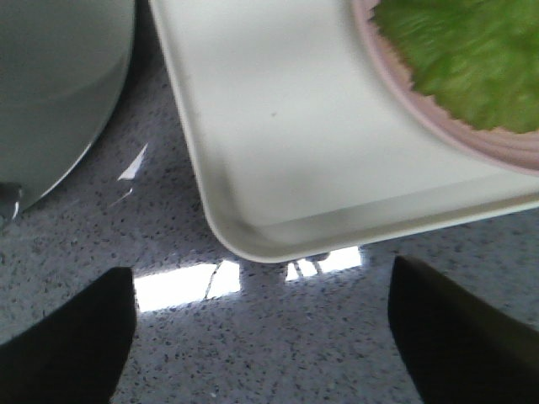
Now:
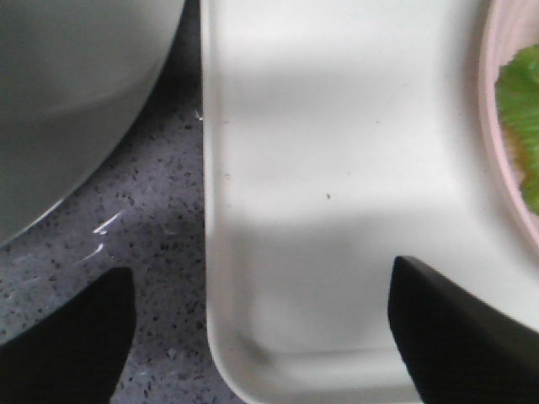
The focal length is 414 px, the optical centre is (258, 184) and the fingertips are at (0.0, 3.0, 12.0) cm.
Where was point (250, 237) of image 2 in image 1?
[225, 153]
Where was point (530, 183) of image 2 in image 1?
[418, 74]
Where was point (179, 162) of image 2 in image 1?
[164, 111]
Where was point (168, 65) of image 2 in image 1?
[136, 45]
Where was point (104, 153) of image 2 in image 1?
[107, 112]
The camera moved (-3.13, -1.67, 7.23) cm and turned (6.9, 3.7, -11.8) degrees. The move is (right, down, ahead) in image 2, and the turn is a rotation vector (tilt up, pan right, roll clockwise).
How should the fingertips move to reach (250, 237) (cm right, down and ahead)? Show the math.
Match in image 1: (225, 153)
Lens distortion: small
Without the rotation = (225, 153) rotated by (-6.9, -3.7, 11.8) degrees = (200, 194)
Disparity in x = 200 − 250 = -50 px
Pixels from centre = 200 − 258 = -58 px
Depth = (focal length × move right − pixels from centre × move ahead) / disparity = (414 × (-3.13) − (-58) × 7.23) / (-50) = (-1295.82 − (-419.34)) / (-50) = -876.48 / (-50) = 17.5 cm
Right of the camera = (x − centre x) × depth / focal length = (250 − 258) × 17.5 / 414 = -0.3 cm
Down from the camera = (y − centre y) × depth / focal length = (237 − 184) × 17.5 / 414 = 2.2 cm
Offset = (right, down, depth) − fingertips = (-0.3, 2.2, 17.5) − (0.0, 3.0, 12.0) = (-0.3, -0.8, 5.5) cm
Would closing now pinch that exact spot? no
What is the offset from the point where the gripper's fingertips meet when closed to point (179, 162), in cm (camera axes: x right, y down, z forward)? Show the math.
Match in image 1: (164, 111)
Lens distortion: small
Without the rotation = (164, 111) rotated by (-6.9, -3.7, 11.8) degrees = (149, 140)
Disparity in x = 149 − 179 = -30 px
Pixels from centre = 149 − 258 = -109 px
Depth = (focal length × move right − pixels from centre × move ahead) / disparity = (414 × (-3.13) − (-109) × 7.23) / (-30) = (-1295.82 − (-788.07)) / (-30) = -507.75 / (-30) = 16.9 cm
Right of the camera = (x − centre x) × depth / focal length = (179 − 258) × 16.9 / 414 = -3.2 cm
Down from the camera = (y − centre y) × depth / focal length = (162 − 184) × 16.9 / 414 = -0.9 cm
Offset = (right, down, depth) − fingertips = (-3.2, -0.9, 16.9) − (0.0, 3.0, 12.0) = (-3.2, -3.9, 4.9) cm
Would closing now pinch that exact spot? no
